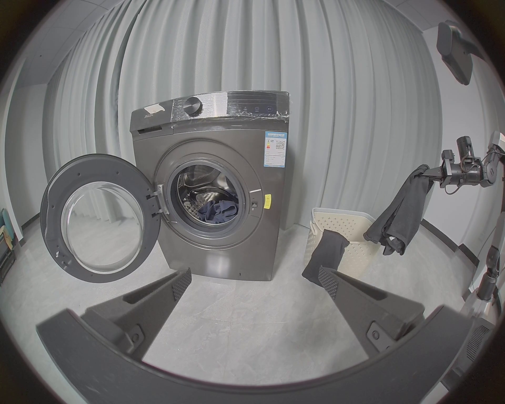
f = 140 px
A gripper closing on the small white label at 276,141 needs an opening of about 6.7cm.
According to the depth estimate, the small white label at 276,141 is 39.4cm from the camera.
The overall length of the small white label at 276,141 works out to 10.9cm.
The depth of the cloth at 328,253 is 49.4cm.
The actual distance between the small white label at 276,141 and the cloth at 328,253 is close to 47.5cm.
